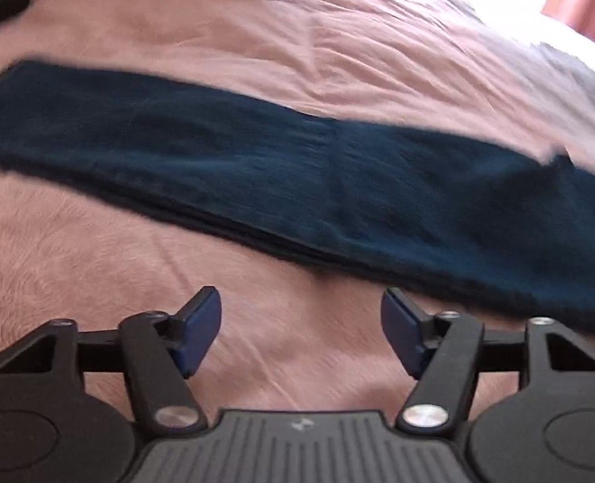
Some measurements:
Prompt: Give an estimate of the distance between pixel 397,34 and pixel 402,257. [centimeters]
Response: 52

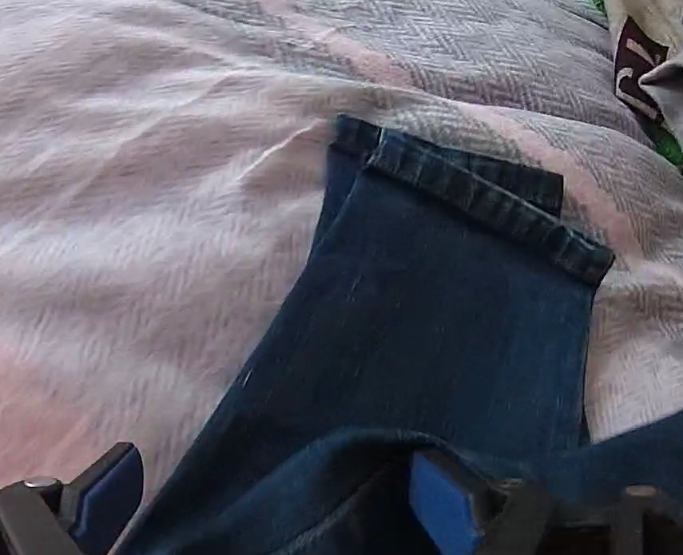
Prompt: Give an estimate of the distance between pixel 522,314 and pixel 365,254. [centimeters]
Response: 7

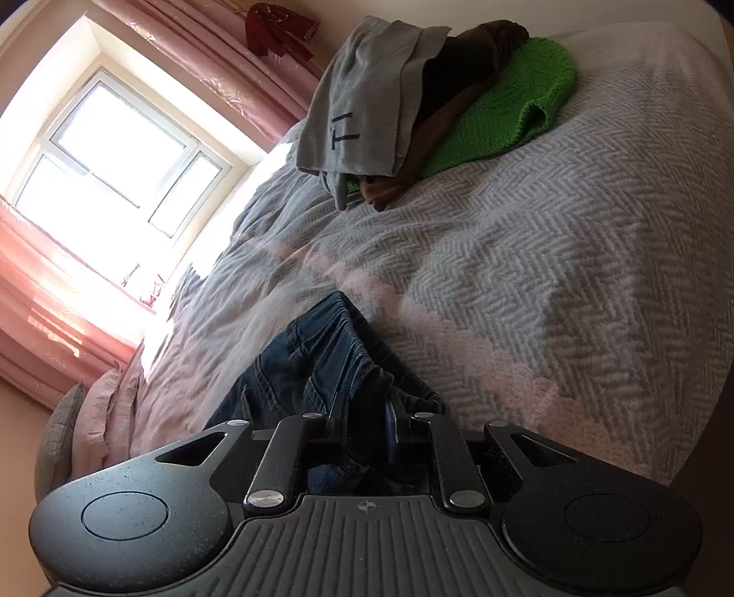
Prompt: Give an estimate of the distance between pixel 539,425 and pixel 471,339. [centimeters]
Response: 8

